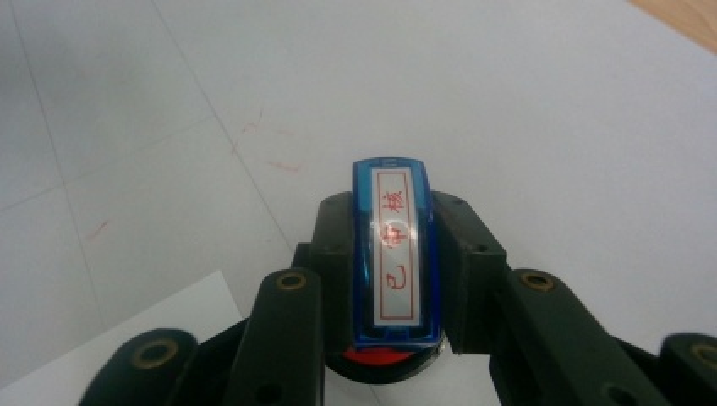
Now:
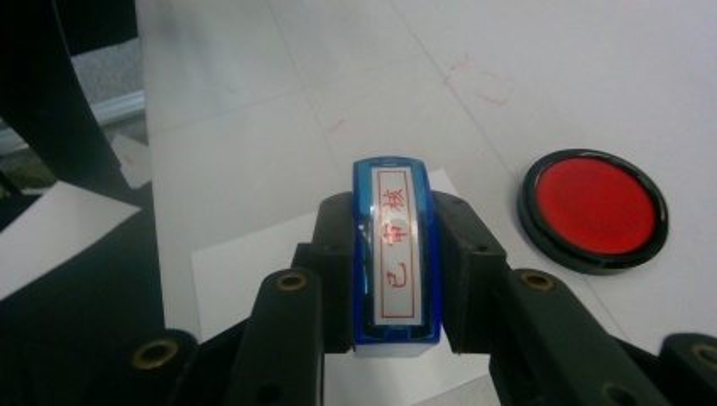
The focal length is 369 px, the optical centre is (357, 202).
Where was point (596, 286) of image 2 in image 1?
[384, 400]
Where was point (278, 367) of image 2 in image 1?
on the gripper
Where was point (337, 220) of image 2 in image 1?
on the gripper
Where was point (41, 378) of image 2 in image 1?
out of view
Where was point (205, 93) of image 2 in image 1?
out of view
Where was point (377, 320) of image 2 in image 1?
moved
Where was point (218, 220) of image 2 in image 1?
out of view
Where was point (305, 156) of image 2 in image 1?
[53, 279]
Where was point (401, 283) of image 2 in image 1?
moved
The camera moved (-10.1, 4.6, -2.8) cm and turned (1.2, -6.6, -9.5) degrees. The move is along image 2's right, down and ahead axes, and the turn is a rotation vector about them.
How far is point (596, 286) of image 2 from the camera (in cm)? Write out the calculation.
Match in image 1: (384, 400)
Lens distortion: small
Without the rotation = (384, 400) rotated by (-1.2, 6.6, 9.5) degrees = (393, 417)
Parallax in x = 393 - 596 = -203 px
Pixels from centre = 393 - 357 = 36 px
Depth = (focal length * move right - pixels from centre * move ahead) / parallax = (369 * (-10.1) - 36 * (-2.8)) / (-203) = (-3726.9 - (-100.8)) / (-203) = -3626.1 / (-203) = 17.9 cm
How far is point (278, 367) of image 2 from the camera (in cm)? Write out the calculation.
Match in image 1: it moves with the camera, so can't triangulate
Depth by eye ~ 5.0 cm
